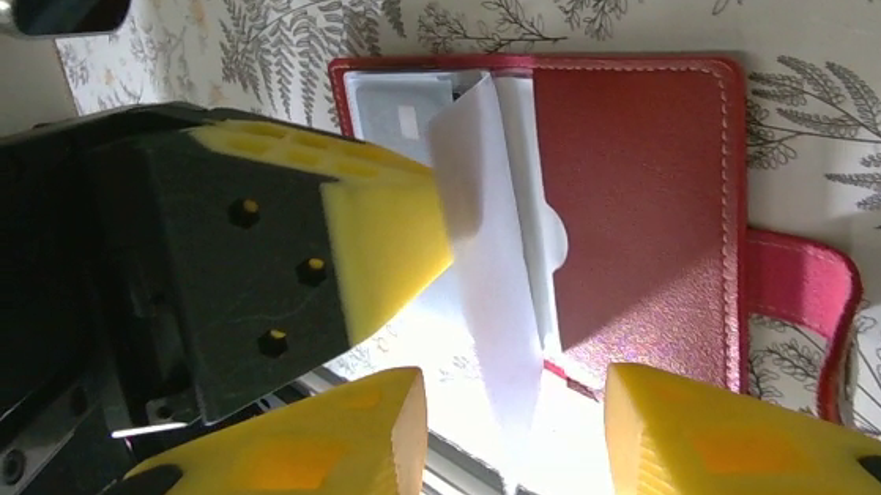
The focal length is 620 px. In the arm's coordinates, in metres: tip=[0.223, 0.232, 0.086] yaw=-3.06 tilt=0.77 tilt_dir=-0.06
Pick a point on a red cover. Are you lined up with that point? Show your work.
Red cover: at (639, 208)
Where the gripper would land if it went straight down: (719, 242)
Error right in the image ~ -0.023 m
Error up in the image ~ 0.002 m
Image right, in the arm's axes = (cos(yaw), sin(yaw)) = (cos(-3.06), sin(-3.06)) = (-0.997, -0.082)
Image up, in the arm's axes = (-sin(yaw), cos(yaw)) = (0.082, -0.997)
Move = error right * image right + error up * image up = -0.023 * (-0.997, -0.082) + 0.002 * (0.082, -0.997) = (0.023, 0.000) m
Target = tip + move = (0.223, 0.232) + (0.023, 0.000) = (0.246, 0.232) m
Length of the move = sqrt(0.023**2 + 0.000**2) = 0.023 m
Lined up (within 0.02 m)? 0.023 >= 0.02, so no
